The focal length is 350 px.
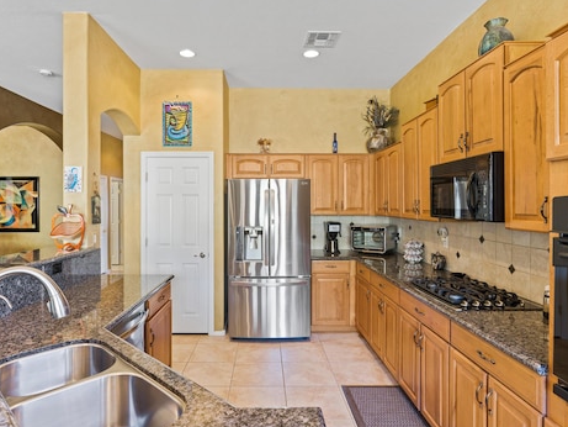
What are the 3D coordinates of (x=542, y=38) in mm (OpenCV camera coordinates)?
(1472, -999, 2047)

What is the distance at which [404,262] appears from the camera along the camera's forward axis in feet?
12.1

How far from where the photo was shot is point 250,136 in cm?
440

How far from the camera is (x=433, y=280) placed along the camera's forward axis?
270 centimetres

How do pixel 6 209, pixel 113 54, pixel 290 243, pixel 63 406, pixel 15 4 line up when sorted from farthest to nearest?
pixel 6 209, pixel 290 243, pixel 113 54, pixel 15 4, pixel 63 406

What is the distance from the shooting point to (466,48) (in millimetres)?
2799

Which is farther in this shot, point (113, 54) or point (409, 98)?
point (409, 98)

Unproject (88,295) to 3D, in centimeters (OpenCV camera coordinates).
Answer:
(-120, 50, 213)

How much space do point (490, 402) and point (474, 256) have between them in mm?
1335

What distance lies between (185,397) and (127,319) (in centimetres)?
109

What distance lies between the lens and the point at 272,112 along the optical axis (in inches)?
173

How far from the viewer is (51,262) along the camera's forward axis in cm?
219

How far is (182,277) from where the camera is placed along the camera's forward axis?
12.9 ft

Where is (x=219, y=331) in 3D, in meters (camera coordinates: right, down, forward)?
(-0.72, 1.30, 3.95)

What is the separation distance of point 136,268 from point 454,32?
388 centimetres

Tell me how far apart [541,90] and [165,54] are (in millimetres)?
3069

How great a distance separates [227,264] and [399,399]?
2.07m

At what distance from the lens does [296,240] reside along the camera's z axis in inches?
151

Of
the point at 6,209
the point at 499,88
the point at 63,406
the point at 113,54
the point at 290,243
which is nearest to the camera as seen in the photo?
the point at 63,406

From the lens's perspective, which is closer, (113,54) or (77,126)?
(77,126)

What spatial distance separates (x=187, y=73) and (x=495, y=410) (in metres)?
3.81

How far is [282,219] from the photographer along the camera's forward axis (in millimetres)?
3807

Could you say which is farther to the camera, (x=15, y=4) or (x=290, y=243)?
(x=290, y=243)
